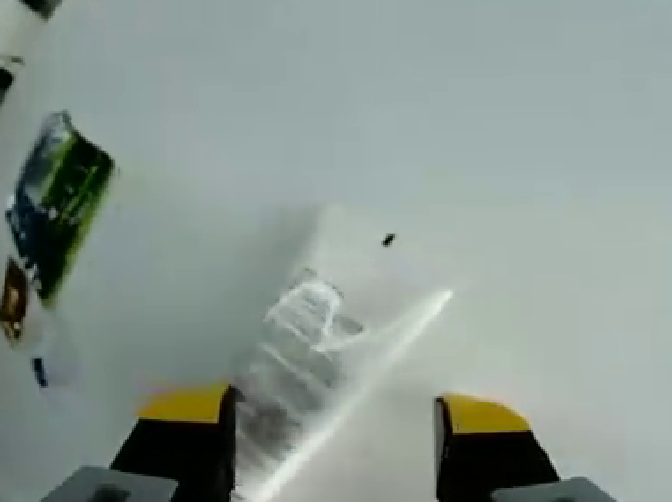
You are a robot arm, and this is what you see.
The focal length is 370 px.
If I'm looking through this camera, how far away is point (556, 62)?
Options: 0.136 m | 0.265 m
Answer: 0.136 m
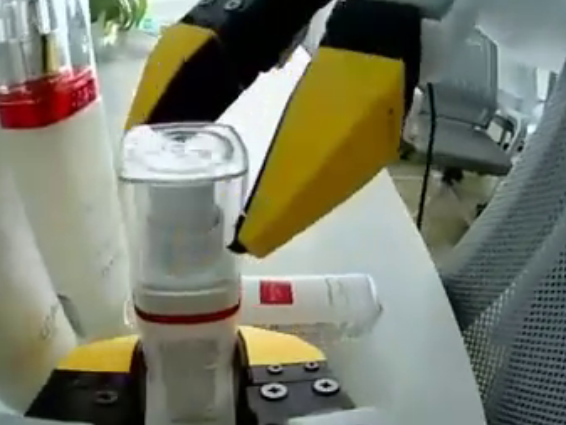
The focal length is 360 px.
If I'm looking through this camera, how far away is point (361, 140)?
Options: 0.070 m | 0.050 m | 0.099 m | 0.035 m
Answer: 0.070 m
